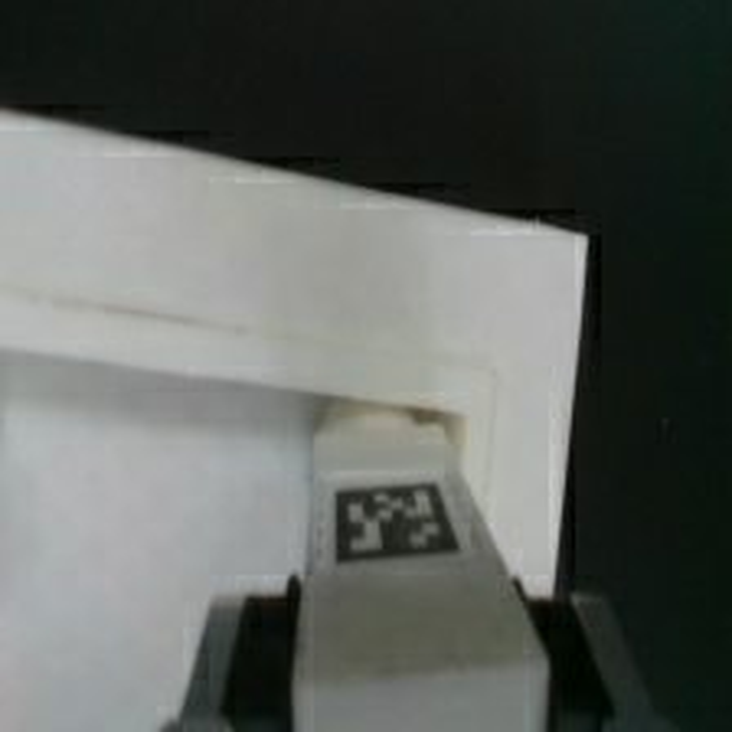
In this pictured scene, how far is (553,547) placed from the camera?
0.133 metres

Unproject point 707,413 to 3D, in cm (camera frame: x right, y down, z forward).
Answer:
(10.9, 1.0, 16.8)

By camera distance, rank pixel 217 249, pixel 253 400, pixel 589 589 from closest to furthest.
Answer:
1. pixel 217 249
2. pixel 253 400
3. pixel 589 589

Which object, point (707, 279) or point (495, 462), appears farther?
point (707, 279)

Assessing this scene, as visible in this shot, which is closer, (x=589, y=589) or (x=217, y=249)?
(x=217, y=249)

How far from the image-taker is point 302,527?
0.500ft

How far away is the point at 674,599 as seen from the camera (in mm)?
174

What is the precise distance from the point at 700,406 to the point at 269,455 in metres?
0.137

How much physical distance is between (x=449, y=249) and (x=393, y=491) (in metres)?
0.042

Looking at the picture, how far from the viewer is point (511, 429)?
0.128m

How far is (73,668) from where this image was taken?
14.9 centimetres

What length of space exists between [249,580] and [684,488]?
5.51 inches

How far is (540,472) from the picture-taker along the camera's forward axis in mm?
131

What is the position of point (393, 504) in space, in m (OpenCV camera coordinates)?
(0.004, 0.014, 0.090)

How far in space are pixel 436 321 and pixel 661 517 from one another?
0.099 m

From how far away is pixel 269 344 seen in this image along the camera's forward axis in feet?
0.388

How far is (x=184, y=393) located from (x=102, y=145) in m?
0.046

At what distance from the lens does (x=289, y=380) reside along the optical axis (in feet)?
0.393

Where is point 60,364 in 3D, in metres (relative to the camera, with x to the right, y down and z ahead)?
(-0.083, 0.001, 0.138)

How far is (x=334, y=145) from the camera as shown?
143mm

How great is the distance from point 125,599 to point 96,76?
81 mm

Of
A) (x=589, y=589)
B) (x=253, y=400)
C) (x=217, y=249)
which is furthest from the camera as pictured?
(x=589, y=589)

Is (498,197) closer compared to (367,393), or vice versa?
(367,393)
